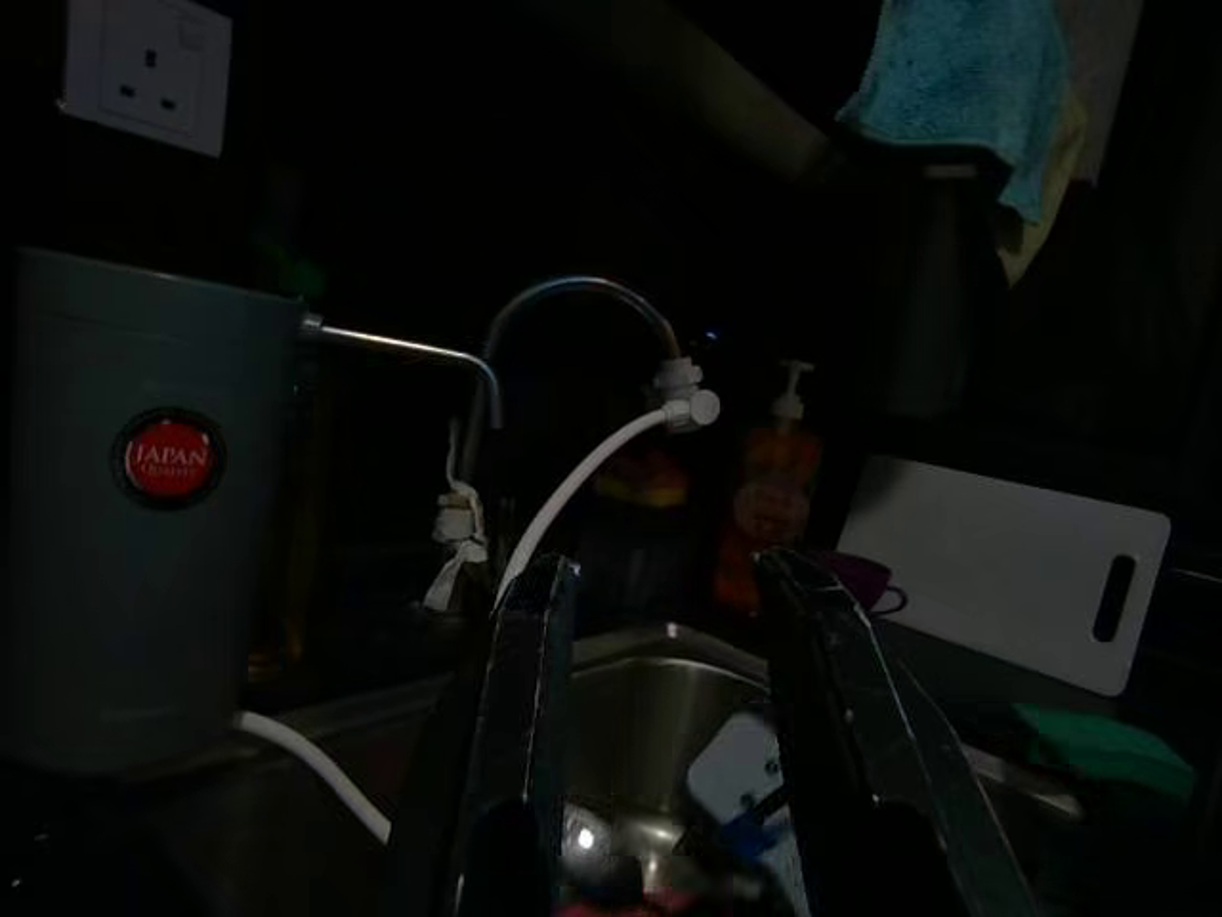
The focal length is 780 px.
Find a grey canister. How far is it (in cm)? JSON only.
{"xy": [149, 383], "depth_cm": 36.5}
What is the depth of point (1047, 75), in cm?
65.2
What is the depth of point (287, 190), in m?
0.52
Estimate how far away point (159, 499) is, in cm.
37.4
